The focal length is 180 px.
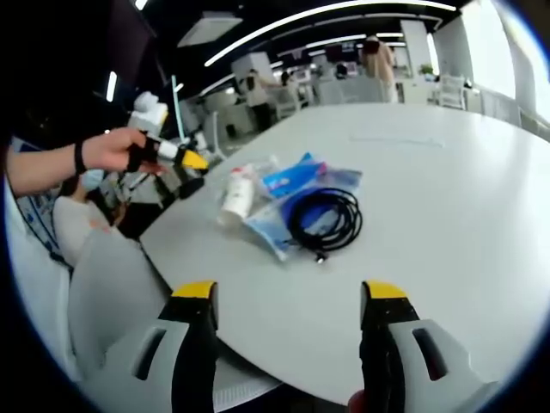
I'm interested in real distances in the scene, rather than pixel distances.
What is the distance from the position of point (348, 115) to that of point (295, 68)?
10.176 feet

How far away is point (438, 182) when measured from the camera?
24.9cm

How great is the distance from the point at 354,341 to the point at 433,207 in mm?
228

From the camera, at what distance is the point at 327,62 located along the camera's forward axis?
253.9cm

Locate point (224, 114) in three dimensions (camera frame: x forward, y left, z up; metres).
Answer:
(3.838, 1.366, 2.091)

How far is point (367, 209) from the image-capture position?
0.266 meters

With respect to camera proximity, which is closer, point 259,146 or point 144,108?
point 144,108

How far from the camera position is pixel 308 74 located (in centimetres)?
285.2

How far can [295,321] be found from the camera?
16.8 cm

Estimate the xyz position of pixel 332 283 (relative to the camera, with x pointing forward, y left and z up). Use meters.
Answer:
(0.192, -0.058, -0.095)

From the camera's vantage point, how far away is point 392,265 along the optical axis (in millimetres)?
181

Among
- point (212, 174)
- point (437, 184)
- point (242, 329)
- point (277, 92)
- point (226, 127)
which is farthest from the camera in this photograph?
point (226, 127)

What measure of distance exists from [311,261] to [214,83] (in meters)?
4.666

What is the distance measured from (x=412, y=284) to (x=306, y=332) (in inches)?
5.06

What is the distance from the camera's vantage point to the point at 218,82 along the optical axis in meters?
3.463

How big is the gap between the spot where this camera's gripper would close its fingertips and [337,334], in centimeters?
9.1

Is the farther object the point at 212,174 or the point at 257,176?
the point at 212,174

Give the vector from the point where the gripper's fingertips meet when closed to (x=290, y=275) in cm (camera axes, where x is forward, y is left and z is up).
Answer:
(9.1, 0.1, -3.8)

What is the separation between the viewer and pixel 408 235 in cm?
20.2

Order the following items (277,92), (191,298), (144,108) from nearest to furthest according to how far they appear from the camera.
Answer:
1. (191,298)
2. (144,108)
3. (277,92)

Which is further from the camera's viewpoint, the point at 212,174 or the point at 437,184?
the point at 212,174

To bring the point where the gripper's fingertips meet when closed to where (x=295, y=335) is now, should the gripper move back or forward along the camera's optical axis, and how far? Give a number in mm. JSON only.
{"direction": "forward", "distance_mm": 27}

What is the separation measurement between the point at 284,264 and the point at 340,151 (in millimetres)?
339

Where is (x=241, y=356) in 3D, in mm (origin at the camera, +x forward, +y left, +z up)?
(145, 46, -172)

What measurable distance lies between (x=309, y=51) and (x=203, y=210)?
360.7cm

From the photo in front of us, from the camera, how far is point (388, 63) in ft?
5.334

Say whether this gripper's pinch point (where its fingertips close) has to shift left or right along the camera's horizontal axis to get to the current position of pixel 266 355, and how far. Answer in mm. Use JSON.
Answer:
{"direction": "left", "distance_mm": 27}
